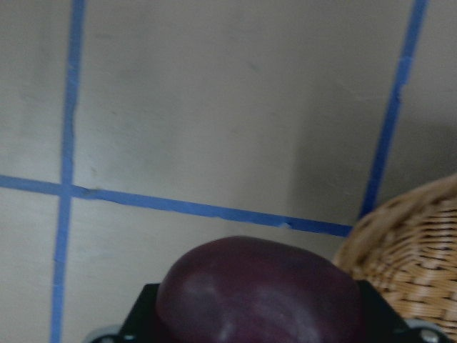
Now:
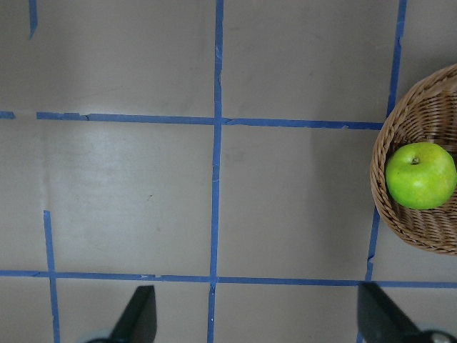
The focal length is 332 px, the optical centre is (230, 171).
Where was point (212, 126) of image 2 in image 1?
[56, 198]
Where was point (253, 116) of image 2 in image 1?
[127, 190]
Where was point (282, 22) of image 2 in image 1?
[188, 33]
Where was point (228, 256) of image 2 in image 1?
out of view
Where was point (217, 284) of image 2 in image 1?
out of view
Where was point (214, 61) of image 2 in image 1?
[64, 87]
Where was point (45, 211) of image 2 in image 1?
out of view
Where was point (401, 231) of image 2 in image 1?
out of view
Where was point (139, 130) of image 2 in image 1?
out of view
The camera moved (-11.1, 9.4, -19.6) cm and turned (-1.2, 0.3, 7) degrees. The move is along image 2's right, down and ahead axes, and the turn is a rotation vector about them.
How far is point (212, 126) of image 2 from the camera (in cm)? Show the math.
Same point in image 1: (56, 198)
Lens distortion: small
With the camera's turn undone = (56, 198) rotated by (1.2, -0.3, -7) degrees = (58, 212)
Shift in x = 58 − 212 = -154 px
Pixels from centre = 58 − 230 = -172 px
Depth = (focal length × move right − pixels from centre × move ahead) / shift = (332 × (-11.1) − (-172) × (-19.6)) / (-154) = (-3685.2 − 3371.2) / (-154) = -7056.4 / (-154) = 45.8 cm
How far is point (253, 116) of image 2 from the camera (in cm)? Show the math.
Same point in image 1: (127, 190)
Lens distortion: small
With the camera's turn undone = (127, 190) rotated by (1.2, -0.3, -7) degrees = (128, 196)
Shift in x = 128 − 253 = -125 px
Pixels from centre = 128 − 230 = -102 px
Depth = (focal length × move right − pixels from centre × move ahead) / shift = (332 × (-11.1) − (-102) × (-19.6)) / (-125) = (-3685.2 − 1999.2) / (-125) = -5684.4 / (-125) = 45.5 cm
